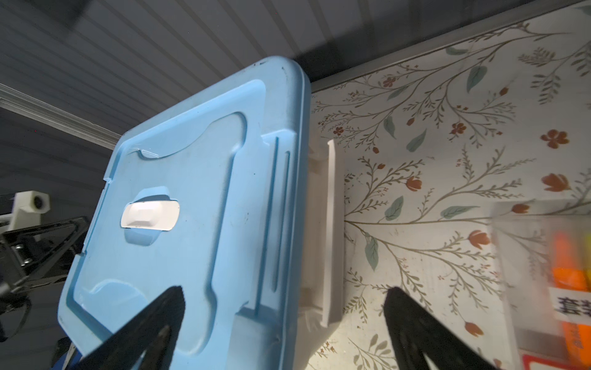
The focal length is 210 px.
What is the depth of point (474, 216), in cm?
20.4
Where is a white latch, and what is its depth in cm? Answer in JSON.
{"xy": [154, 215], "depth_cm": 18.9}
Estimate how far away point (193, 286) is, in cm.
13.4
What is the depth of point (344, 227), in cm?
27.1
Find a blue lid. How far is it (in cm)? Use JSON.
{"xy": [218, 154], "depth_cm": 16.2}
